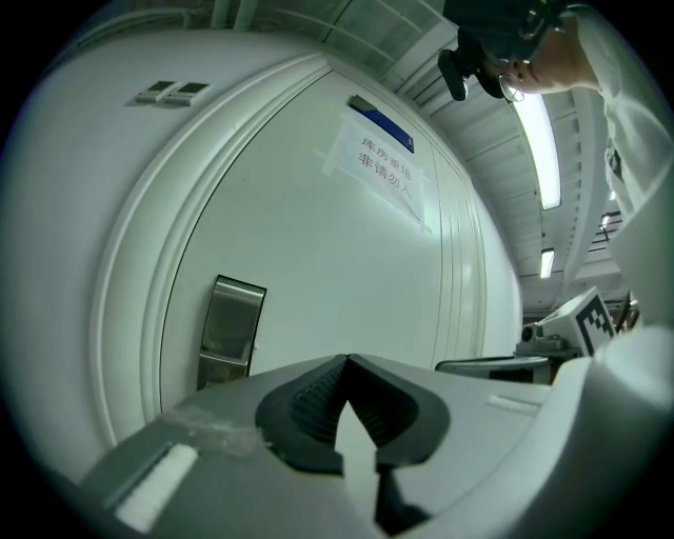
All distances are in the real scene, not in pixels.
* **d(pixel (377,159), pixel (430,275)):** 0.342m
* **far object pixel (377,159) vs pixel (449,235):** Pixel (449,235)
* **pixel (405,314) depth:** 0.335m
